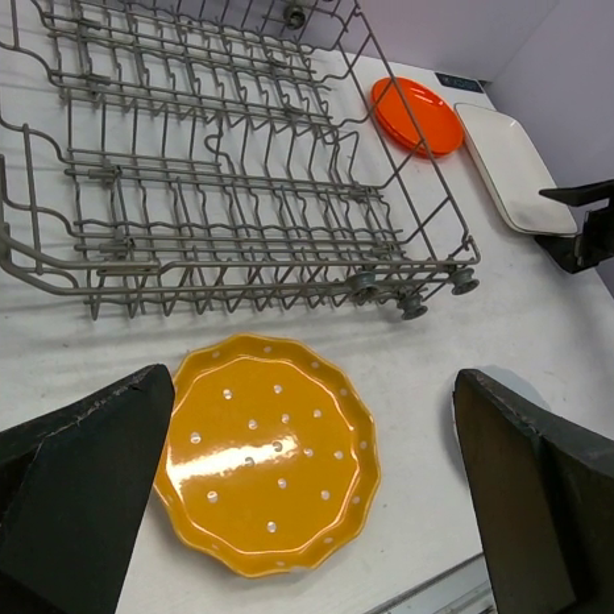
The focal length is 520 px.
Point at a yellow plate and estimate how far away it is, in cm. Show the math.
Pixel: (266, 481)
Opposite edges: (248, 576), (293, 342)
Size in the image = √((293 − 248)² + (576 − 342)²) = 238 px
True size ≈ 19.3 cm
Distance from the camera = focal length × true size / size in the image = 520 × 19.3 / 238 = 42.2 cm
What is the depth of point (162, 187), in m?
0.509
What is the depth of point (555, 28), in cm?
86.6
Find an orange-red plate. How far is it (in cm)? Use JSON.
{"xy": [439, 124], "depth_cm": 77.7}
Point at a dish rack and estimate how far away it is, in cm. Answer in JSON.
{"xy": [190, 154], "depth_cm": 54.4}
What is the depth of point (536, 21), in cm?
88.2
